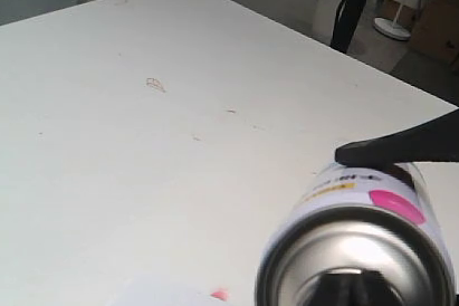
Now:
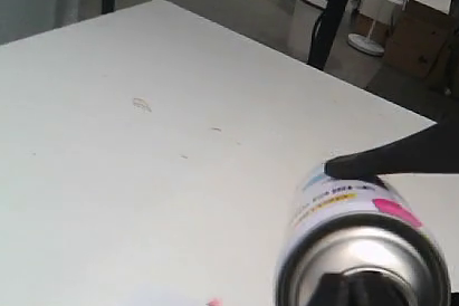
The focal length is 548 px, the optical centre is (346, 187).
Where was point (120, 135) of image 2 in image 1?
[130, 116]
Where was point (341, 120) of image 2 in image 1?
[361, 105]
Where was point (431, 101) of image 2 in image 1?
[457, 87]
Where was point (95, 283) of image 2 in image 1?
[96, 270]
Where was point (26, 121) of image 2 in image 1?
[34, 99]
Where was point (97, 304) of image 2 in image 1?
[97, 292]
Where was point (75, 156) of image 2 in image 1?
[82, 137]
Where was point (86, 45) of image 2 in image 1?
[101, 22]
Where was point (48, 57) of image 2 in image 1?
[61, 34]
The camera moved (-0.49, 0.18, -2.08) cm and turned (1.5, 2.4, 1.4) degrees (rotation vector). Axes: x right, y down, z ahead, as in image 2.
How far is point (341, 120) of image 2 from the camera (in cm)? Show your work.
In image 1: (361, 105)
Lens distortion: small
With the camera's turn undone = (361, 105) rotated by (-1.5, -2.4, -1.4) degrees = (336, 120)
Shift in x = 336 - 341 = -5 px, too small to triangulate
Estimated depth ~ 63.1 cm
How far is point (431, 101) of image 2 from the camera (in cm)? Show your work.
In image 1: (457, 87)
Lens distortion: small
With the camera's turn undone = (457, 87) rotated by (-1.5, -2.4, -1.4) degrees = (431, 100)
Shift in y = 100 - 101 = -1 px, too small to triangulate
Estimated depth ~ 335.7 cm
